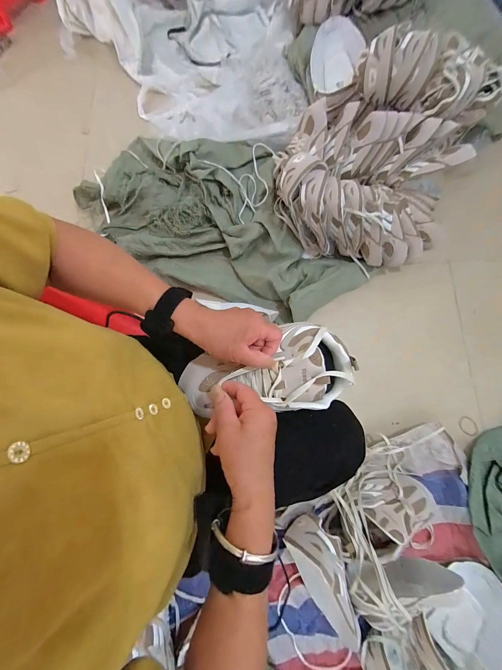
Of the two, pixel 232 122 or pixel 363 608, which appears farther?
pixel 232 122

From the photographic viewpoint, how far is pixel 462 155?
0.694m

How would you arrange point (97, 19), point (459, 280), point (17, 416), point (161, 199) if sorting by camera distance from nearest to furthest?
point (17, 416)
point (459, 280)
point (161, 199)
point (97, 19)

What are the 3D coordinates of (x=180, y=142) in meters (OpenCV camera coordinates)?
(-0.225, -0.609, 0.855)

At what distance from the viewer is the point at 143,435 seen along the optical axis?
259 mm

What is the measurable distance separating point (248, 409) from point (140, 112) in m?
1.168

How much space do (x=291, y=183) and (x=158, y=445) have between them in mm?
707

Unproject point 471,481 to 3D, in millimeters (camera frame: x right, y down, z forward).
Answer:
(552, 366, 674)

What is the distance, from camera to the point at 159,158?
2.927 ft

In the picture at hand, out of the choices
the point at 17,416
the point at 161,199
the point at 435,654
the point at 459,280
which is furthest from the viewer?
the point at 161,199

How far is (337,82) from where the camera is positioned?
2.717ft

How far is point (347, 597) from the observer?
54.1 cm

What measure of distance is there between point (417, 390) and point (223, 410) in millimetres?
683

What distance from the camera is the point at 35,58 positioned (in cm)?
99.9

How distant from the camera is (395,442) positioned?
2.269ft

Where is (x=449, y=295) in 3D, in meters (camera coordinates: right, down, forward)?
(0.570, -0.114, 0.774)

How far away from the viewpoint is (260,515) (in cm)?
24.3

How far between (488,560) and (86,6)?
205.6cm

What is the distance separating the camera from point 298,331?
1.287 ft

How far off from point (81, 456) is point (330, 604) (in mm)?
724

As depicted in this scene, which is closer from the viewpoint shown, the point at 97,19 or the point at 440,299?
the point at 440,299

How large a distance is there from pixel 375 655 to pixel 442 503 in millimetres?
356
